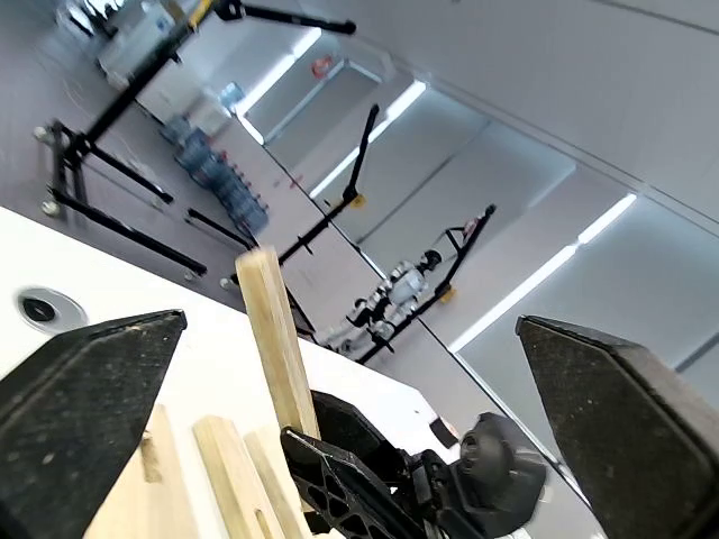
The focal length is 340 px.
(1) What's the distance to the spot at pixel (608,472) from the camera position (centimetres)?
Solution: approximately 6.3 cm
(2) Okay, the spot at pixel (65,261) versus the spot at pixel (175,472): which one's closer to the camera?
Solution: the spot at pixel (175,472)
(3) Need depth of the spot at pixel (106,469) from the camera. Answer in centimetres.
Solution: approximately 6.5 cm
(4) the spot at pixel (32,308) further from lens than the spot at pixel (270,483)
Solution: no
